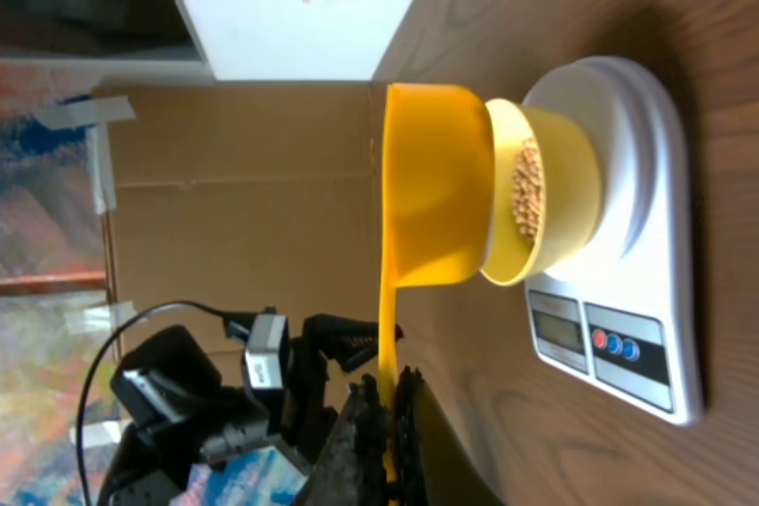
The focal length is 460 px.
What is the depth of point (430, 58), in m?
0.64
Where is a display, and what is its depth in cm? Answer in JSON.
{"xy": [560, 331], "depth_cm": 34.9}
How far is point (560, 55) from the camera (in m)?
0.35
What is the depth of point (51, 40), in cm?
91.3
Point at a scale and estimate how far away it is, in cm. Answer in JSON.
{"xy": [610, 300], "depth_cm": 28.4}
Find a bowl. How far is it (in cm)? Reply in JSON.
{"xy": [564, 166], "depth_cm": 24.6}
